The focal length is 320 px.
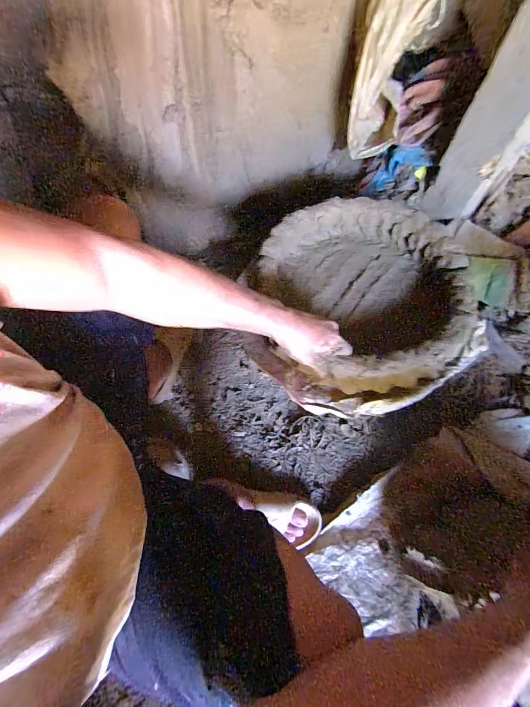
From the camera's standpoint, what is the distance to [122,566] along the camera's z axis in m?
0.27

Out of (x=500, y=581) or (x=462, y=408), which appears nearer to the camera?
(x=500, y=581)

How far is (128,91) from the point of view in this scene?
663mm

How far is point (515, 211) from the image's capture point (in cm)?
66.9

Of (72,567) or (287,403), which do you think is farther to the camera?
(287,403)

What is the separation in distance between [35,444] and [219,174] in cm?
72.4

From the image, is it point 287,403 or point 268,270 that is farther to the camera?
point 287,403

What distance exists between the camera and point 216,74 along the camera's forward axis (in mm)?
618

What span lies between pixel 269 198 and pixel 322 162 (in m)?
0.14

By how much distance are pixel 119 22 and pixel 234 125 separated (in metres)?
0.25

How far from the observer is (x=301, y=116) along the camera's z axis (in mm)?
692

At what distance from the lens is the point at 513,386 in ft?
1.99

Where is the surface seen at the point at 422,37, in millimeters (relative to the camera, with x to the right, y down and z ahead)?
(258, -515, 553)

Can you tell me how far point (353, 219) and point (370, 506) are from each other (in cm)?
54.7

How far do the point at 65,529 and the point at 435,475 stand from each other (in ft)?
1.94

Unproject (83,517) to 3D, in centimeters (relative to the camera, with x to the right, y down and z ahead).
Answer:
(-14.2, 12.9, 24.4)

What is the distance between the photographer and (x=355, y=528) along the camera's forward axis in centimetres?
59.4

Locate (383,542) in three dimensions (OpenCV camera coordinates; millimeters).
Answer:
(212, 341, 570)

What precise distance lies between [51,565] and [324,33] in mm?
864

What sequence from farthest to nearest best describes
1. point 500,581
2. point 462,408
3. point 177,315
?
point 462,408 > point 500,581 > point 177,315

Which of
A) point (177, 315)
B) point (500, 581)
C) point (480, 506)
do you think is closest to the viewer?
point (177, 315)

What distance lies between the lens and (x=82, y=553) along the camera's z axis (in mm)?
225

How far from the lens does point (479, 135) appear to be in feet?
1.94
